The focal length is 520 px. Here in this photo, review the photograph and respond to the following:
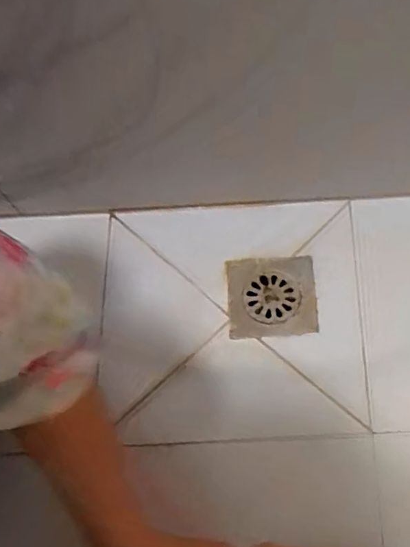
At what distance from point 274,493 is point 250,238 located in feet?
0.988

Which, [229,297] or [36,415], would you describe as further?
[229,297]

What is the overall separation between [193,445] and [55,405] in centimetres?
23.2

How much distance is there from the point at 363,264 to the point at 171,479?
1.084 feet

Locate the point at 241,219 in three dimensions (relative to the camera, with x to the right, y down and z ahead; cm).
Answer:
(4.7, -6.3, 65.4)

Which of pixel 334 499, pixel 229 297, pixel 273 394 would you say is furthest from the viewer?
pixel 229 297

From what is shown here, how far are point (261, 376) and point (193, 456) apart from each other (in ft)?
0.372

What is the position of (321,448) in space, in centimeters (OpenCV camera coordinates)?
(11.9, 18.1, 50.4)

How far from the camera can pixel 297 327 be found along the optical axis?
22.93 inches

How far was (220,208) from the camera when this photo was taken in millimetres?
668

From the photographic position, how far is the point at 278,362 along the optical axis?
57.0 centimetres

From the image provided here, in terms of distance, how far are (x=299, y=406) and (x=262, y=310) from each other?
0.123 m

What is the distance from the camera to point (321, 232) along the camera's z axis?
0.631 metres

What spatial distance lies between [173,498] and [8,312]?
309 mm

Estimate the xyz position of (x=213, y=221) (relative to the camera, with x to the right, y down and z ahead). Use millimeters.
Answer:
(13, -61, 662)

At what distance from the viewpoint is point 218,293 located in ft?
2.041

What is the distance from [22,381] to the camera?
1.072ft

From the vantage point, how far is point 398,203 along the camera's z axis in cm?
63.1

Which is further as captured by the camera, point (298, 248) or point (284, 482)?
point (298, 248)

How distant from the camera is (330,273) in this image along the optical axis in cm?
61.2

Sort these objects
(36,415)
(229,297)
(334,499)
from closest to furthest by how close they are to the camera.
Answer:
(36,415)
(334,499)
(229,297)

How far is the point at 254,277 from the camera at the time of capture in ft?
2.029

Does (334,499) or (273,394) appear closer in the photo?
(334,499)
